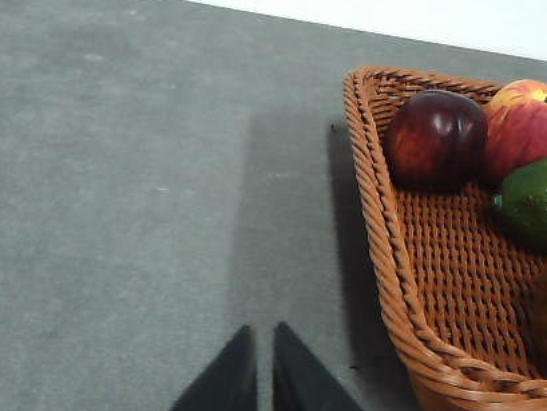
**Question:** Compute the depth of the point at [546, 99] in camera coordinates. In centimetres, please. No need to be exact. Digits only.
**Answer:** 38

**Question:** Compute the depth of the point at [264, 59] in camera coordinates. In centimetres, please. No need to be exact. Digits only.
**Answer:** 58

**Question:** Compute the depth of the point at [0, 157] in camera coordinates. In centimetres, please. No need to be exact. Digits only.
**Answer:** 36

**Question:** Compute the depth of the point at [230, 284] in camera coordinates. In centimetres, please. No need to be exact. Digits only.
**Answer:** 31

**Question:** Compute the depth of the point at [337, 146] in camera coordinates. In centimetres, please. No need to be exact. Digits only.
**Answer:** 45

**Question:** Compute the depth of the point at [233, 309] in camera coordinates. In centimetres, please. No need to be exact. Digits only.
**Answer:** 29

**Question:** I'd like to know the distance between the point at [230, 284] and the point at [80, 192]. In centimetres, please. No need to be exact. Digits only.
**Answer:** 11

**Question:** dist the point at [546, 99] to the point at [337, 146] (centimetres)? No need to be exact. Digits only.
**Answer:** 14

